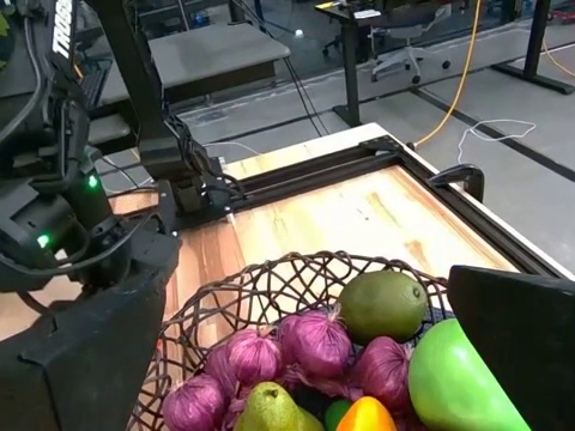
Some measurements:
Give the 3D distance separating the point at (423,71) and the point at (265,99). Answer in feet.
~4.8 feet

Which is the more faraway one, the point at (485,41) or the point at (232,70)?
The point at (485,41)

If I'm looking through this camera, how far away is the point at (152,42), in feet?
~4.5 feet

